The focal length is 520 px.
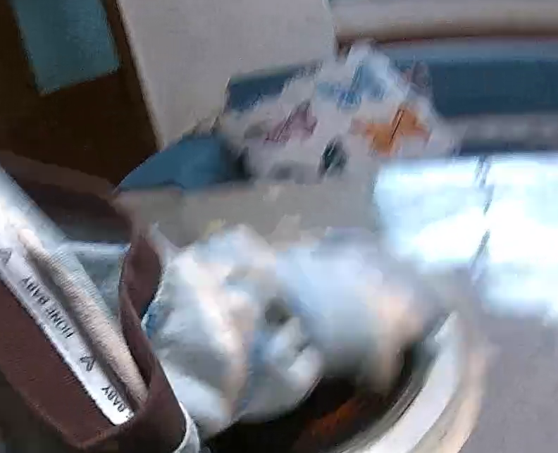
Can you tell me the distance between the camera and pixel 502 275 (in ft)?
1.066

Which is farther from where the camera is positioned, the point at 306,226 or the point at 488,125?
the point at 488,125

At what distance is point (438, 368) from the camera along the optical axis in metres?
0.247

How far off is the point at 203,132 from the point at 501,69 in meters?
1.055

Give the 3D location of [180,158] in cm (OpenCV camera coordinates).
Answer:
(-27.2, -19.7, 146.5)

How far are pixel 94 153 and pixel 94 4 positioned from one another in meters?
0.736

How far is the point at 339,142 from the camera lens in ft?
4.878

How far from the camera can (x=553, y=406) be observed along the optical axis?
20.8 centimetres

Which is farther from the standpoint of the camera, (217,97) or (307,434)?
(217,97)

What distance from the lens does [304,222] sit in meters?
0.471

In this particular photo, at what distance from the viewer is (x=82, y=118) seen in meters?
2.299

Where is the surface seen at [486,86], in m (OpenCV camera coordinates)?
(0.726, -0.505, 1.681)

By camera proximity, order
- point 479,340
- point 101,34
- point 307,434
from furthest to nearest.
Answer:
point 101,34, point 479,340, point 307,434

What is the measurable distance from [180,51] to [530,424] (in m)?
1.994

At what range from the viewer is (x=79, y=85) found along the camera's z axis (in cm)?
225.6

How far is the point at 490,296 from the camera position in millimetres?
302

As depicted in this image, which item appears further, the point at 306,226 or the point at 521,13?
the point at 521,13

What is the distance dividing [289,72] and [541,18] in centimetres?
132.0

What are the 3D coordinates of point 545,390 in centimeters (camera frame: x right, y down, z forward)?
(13.1, 6.9, 22.0)

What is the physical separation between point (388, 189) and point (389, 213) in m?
0.071

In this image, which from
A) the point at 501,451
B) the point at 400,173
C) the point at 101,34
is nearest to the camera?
the point at 501,451

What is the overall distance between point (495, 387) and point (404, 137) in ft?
4.341

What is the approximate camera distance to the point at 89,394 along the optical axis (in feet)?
0.341
